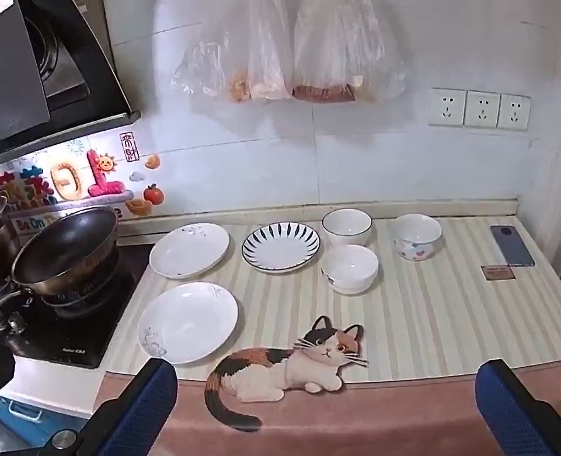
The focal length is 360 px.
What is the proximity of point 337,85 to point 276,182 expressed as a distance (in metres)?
0.304

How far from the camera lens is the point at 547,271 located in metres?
0.622

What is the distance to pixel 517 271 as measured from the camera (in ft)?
2.097

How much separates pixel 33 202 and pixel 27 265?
0.339m

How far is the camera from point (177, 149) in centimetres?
82.0

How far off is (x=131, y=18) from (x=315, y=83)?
17.20 inches

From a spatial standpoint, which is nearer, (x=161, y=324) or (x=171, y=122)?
(x=161, y=324)

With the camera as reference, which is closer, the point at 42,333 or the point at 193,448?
the point at 193,448

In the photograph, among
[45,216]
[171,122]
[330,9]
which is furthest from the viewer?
[45,216]

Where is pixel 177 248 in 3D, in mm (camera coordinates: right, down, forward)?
(-257, 48, 872)

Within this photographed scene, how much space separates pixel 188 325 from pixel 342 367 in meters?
0.304

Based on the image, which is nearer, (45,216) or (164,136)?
(164,136)

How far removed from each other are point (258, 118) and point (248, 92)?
0.103 m

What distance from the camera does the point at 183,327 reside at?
65.3cm

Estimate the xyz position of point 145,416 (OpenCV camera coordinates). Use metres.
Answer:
(-0.041, 0.053, 0.089)

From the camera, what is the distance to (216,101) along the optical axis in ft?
2.447

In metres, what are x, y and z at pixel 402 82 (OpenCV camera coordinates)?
(0.231, -0.291, 0.638)

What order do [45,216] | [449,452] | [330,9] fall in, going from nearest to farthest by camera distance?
1. [449,452]
2. [330,9]
3. [45,216]

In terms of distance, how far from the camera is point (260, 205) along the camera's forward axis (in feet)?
2.936

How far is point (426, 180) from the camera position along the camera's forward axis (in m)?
0.800

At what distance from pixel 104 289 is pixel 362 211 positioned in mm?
608

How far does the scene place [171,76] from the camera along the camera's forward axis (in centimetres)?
71.6

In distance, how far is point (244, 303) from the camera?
2.244 ft
